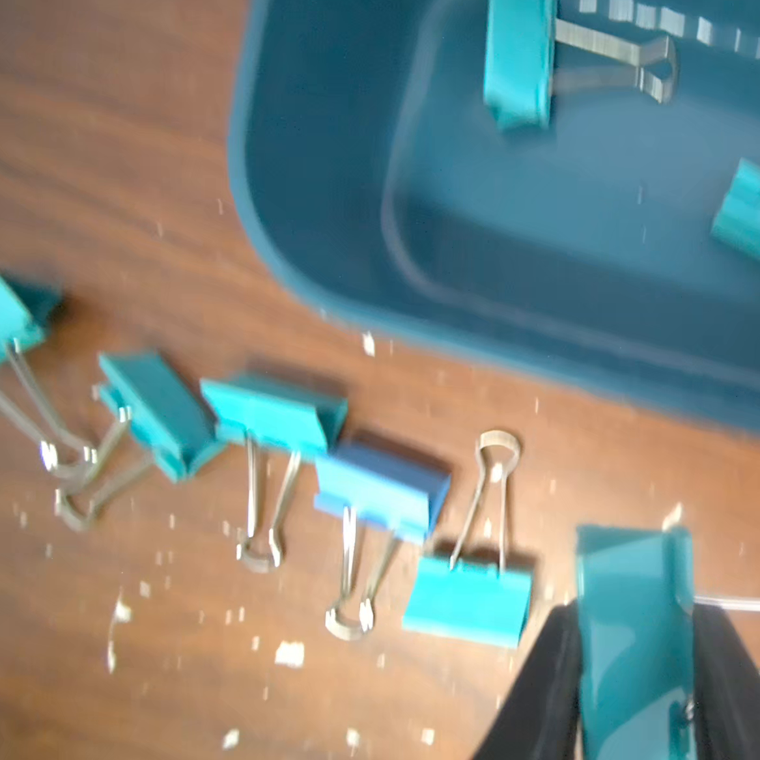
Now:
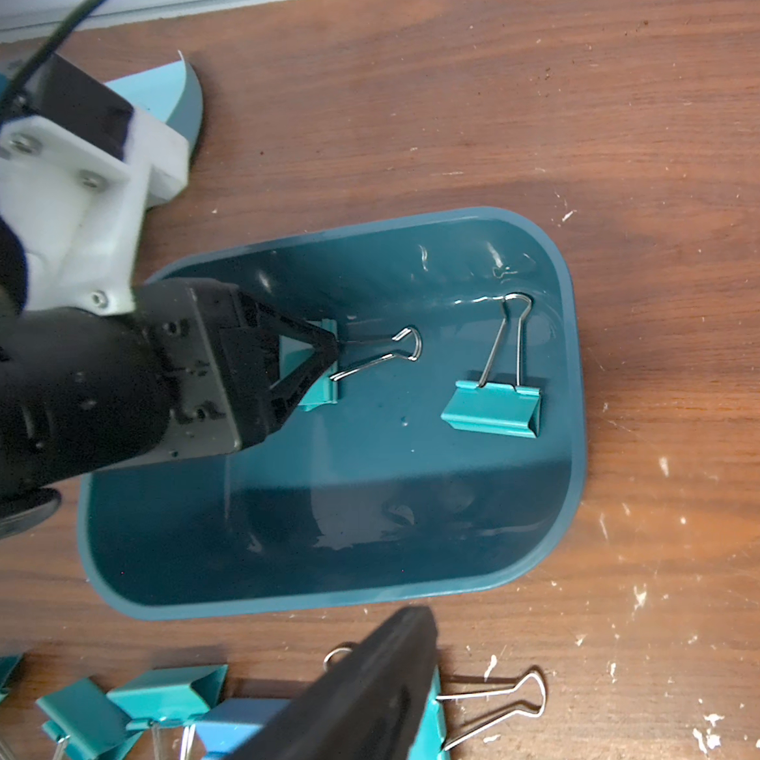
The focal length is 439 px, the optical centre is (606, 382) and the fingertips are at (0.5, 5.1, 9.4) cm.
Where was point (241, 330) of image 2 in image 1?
out of view
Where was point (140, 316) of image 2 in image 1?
out of view
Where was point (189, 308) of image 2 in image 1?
out of view
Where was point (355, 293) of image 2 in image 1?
out of view
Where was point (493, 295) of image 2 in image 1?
out of view
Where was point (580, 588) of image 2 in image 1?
out of view
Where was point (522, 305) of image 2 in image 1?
out of view
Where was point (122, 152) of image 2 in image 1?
out of view
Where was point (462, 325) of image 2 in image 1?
[748, 91]
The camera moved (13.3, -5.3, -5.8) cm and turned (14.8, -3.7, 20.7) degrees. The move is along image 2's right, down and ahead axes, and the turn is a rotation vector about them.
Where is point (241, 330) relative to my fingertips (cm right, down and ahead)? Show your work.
Match in image 1: out of view, so can't triangulate
Depth ≈ 19.0 cm
Right of the camera ≈ -15.9 cm
Down from the camera ≈ -2.1 cm
From the fingertips = (right, down, depth) - fingertips = (-15.9, -2.1, 19.0) - (0.5, 5.1, 9.4) = (-16.4, -7.2, 9.6) cm
Is that point where the fingertips would close? no
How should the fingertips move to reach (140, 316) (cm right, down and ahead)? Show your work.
Match in image 1: out of view, so can't triangulate
Depth ≈ 17.4 cm
Right of the camera ≈ -18.6 cm
Down from the camera ≈ -2.5 cm
From the fingertips = (right, down, depth) - fingertips = (-18.6, -2.5, 17.4) - (0.5, 5.1, 9.4) = (-19.1, -7.6, 8.0) cm
Is that point where the fingertips would close? no
